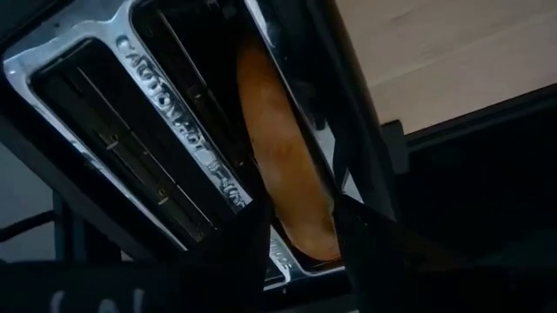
(1) Which of the toaster at pixel column 130, row 113 or the round bread at pixel column 283, row 165 sits with a smaller gap to the image's upper border?
Solution: the toaster
(2) If the toaster at pixel column 130, row 113 tows the round bread at pixel column 283, row 165 behind it, which way is the pair heading in the image, right or left?
Solution: left
(3) Does nudging the round bread at pixel column 283, row 165 toward the right edge of the picture mean closing in on the toaster at pixel column 130, row 113 sideways?
Solution: no
